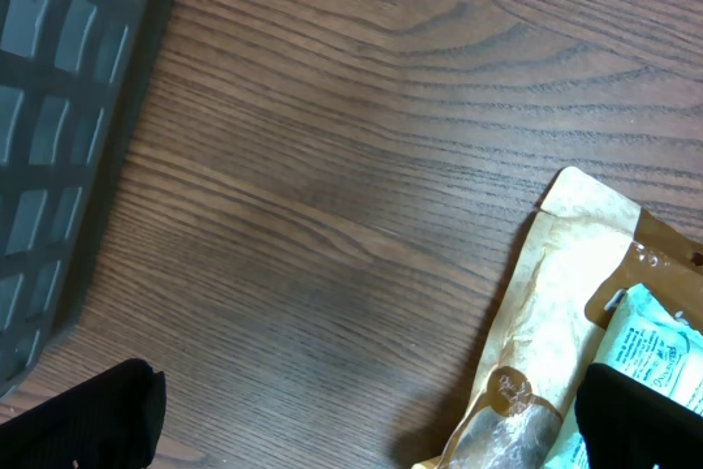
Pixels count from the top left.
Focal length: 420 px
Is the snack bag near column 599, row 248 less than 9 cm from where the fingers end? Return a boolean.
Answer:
false
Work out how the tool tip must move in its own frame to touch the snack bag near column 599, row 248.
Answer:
right by 11.4 cm; down by 2.0 cm; forward by 10.6 cm
